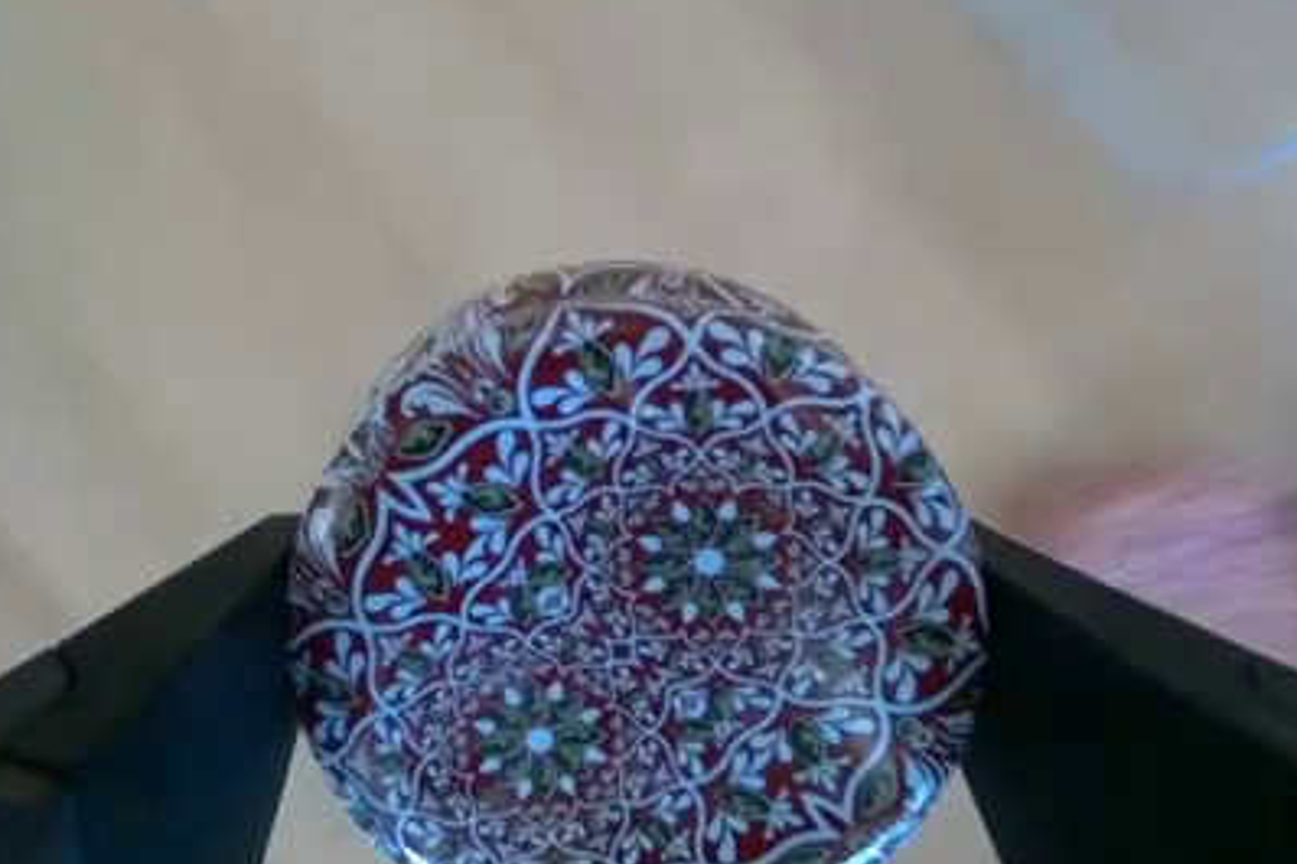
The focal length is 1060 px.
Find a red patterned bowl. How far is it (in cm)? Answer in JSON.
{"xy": [637, 647], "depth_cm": 8.8}
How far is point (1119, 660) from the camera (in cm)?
7.4
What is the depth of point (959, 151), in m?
0.26
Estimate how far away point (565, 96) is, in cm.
26.9
